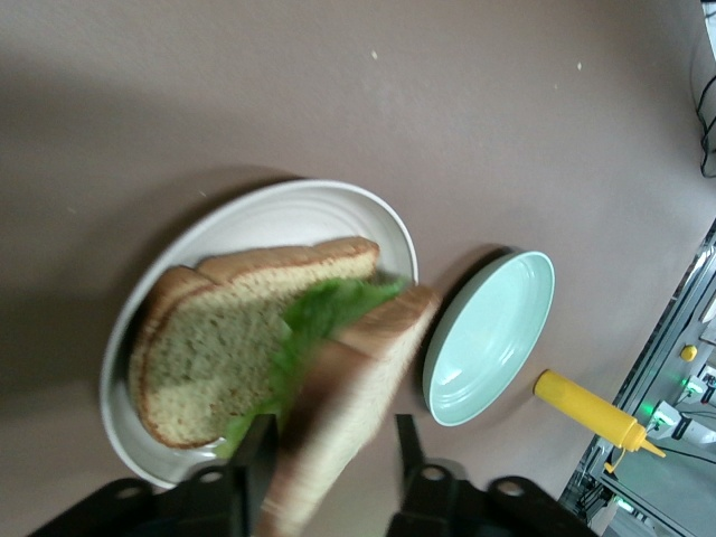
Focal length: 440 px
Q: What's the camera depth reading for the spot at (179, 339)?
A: 19.9cm.
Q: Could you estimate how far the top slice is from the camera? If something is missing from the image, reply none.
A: I'd say 14.9cm.
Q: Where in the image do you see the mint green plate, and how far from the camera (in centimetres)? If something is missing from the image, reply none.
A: (487, 336), 46.7cm
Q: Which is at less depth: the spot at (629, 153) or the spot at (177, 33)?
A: The spot at (177, 33) is closer.
